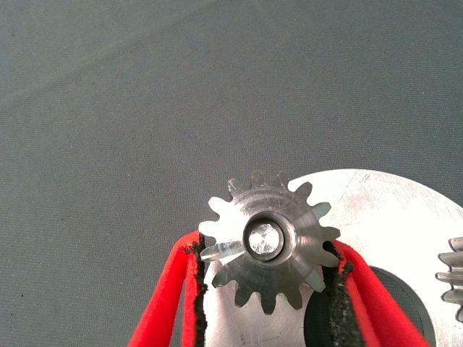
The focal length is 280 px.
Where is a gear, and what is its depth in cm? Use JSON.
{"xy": [269, 234], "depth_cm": 8.0}
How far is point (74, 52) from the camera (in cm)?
16.7
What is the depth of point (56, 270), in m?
0.13
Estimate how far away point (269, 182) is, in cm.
8.6
